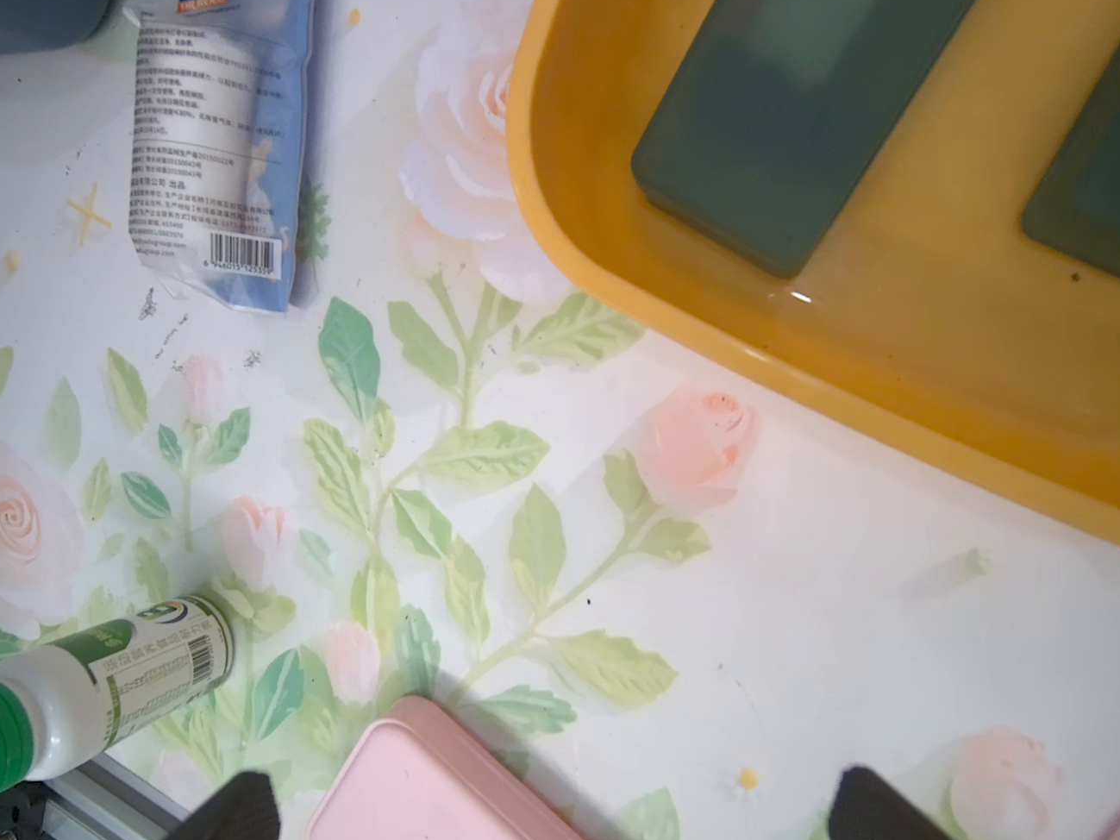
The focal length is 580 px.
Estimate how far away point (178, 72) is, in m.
0.241
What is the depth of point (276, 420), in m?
0.285
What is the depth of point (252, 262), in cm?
26.2
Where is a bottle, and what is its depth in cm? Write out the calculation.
Location: (68, 697)
Opposite edges: (48, 642), (100, 752)
Size in pixels = sqrt((100 - 48)^2 + (752 - 642)^2) = 122 px
Physical size: about 4.7 cm
Distance from the camera = focal length * physical size / size in pixels = 580 * 4.7 / 122 = 22.3 cm
